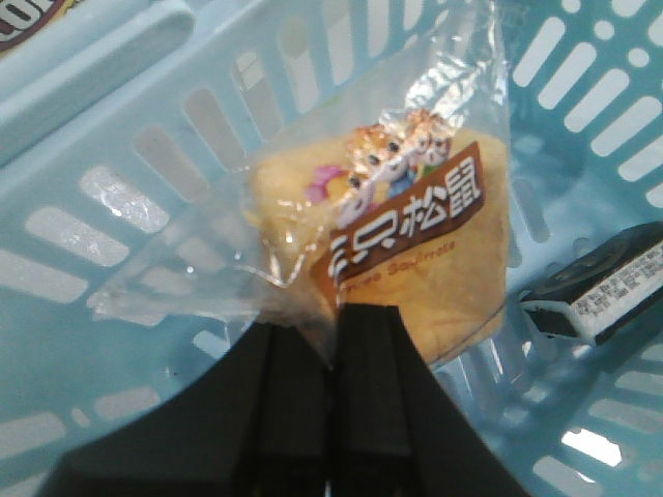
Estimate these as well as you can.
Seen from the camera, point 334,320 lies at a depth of 10.6cm.
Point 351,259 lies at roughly 11.8cm from the camera.
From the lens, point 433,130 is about 12.7cm away.
